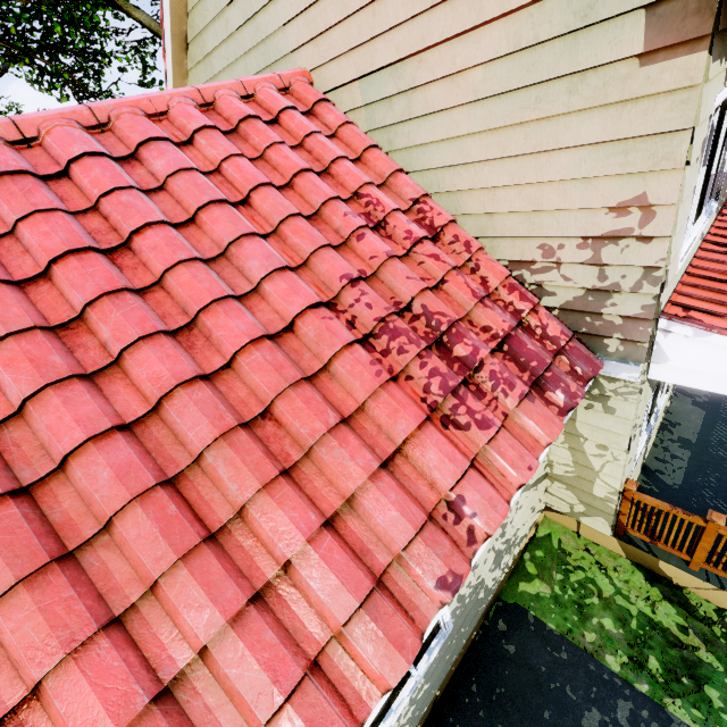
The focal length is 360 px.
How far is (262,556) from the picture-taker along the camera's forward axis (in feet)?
7.09

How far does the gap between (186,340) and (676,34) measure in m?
3.80

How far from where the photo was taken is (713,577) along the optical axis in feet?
14.7

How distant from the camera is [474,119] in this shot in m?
3.41

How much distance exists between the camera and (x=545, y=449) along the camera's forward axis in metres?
3.31

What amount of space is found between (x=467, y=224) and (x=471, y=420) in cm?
232

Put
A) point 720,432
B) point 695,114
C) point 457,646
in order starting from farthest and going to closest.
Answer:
point 720,432 → point 457,646 → point 695,114

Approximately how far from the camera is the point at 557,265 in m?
3.62

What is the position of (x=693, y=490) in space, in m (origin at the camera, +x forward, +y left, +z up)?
(5.37, -4.87, -1.87)

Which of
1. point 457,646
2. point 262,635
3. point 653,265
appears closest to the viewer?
point 262,635

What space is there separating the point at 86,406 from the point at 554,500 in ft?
19.6

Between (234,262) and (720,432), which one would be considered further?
(720,432)

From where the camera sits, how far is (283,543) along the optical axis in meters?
2.16

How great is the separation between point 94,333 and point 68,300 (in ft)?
0.99

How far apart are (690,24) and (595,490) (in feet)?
15.5

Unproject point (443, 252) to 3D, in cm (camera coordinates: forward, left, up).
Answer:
(372, -82, 113)

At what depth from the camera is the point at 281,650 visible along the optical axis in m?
1.95

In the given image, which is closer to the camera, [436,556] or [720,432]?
[436,556]

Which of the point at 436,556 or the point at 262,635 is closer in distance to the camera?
the point at 262,635

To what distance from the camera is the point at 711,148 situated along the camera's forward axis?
11.4 ft

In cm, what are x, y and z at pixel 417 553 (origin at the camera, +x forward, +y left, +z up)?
(238, -35, -124)

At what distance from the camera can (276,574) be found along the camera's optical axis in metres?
2.17

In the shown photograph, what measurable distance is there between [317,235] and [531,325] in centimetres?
231
